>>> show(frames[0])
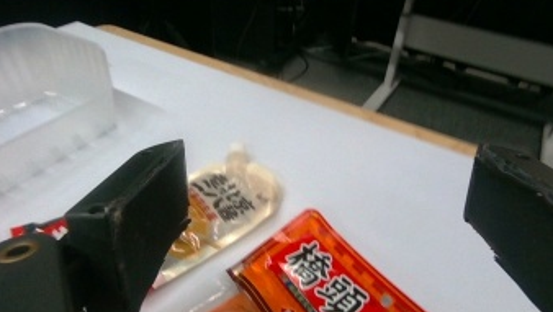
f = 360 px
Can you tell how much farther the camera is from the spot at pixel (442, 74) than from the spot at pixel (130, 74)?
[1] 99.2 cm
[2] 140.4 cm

[2]

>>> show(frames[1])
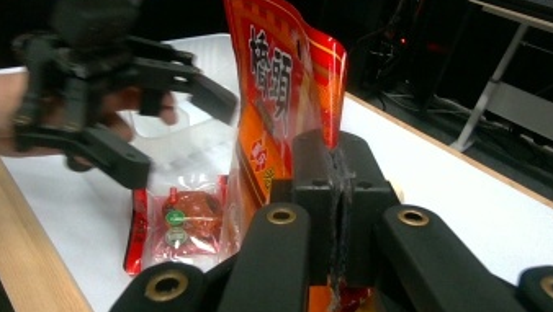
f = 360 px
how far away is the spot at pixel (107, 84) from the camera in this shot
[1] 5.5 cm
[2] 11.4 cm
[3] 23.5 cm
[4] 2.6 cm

[3]

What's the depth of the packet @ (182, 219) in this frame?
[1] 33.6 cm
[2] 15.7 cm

[1]

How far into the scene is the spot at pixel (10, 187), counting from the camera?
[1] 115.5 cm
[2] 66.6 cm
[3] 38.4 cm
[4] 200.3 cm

[3]

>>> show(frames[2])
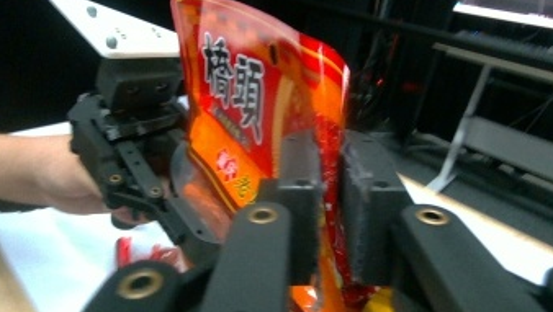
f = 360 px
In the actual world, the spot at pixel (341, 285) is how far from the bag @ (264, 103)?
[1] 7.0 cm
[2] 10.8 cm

[1]

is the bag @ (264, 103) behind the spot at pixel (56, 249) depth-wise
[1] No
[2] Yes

[1]

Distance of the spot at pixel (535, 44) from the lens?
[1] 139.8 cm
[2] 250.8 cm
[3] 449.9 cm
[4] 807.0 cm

[1]

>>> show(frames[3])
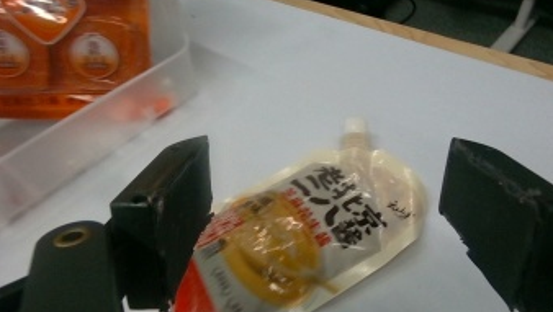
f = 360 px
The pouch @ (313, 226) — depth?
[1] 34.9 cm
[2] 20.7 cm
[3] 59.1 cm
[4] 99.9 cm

[2]

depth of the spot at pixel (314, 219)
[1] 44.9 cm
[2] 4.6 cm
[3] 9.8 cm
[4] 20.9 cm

[4]

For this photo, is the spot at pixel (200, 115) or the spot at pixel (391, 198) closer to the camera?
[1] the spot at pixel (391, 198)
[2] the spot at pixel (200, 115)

[1]

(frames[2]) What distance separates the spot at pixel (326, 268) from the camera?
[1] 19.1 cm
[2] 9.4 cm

[2]

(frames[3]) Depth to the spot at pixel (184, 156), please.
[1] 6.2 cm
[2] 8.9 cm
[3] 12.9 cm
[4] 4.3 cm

[2]

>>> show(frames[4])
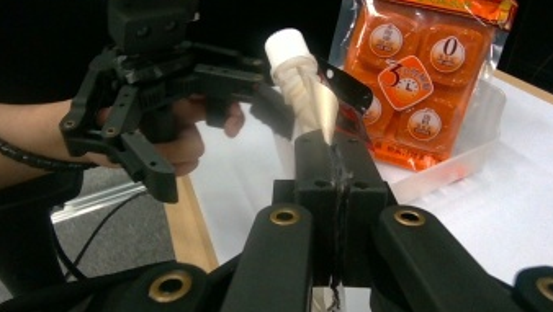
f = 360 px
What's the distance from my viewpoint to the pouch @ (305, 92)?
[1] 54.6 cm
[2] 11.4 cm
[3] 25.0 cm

[2]

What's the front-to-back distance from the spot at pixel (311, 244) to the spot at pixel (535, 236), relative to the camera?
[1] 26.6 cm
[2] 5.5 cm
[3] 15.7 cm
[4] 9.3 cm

[1]

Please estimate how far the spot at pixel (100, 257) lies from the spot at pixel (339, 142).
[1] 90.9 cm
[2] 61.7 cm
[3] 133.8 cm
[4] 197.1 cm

[3]

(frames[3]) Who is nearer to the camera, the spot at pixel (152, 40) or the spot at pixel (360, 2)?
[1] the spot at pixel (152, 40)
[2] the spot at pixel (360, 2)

[1]

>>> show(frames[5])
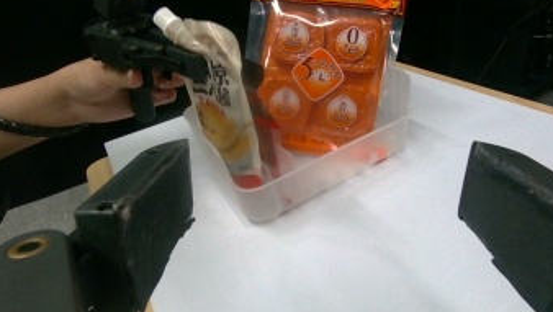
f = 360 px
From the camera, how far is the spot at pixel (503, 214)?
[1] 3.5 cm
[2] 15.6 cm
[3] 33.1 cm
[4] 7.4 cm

[4]

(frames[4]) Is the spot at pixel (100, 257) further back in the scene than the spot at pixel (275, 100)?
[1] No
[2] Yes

[2]

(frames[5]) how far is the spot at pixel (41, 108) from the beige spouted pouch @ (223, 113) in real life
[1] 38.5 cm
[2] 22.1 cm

[2]

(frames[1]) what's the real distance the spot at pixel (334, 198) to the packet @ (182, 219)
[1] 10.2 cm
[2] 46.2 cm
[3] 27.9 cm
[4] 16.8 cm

[3]

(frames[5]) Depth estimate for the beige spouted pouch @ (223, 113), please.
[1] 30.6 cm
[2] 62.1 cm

[1]

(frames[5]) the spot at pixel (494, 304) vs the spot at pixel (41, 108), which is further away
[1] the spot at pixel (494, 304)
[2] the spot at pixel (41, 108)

[2]

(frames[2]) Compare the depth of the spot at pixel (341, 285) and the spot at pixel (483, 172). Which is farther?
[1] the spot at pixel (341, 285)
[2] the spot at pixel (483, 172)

[2]

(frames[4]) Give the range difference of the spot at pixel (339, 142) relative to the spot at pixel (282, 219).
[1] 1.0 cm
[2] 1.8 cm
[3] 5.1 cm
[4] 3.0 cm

[4]

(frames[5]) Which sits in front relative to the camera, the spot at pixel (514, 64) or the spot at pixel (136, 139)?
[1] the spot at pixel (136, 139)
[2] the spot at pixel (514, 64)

[1]

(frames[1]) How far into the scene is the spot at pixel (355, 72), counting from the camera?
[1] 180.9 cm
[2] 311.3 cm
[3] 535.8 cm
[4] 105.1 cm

[1]

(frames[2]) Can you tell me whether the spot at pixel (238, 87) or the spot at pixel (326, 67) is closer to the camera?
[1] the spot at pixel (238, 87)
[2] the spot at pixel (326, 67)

[2]

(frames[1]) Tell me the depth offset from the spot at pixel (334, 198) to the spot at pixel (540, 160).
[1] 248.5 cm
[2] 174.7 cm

[2]

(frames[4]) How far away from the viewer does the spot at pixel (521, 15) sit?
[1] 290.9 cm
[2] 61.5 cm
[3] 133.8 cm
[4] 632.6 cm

[3]

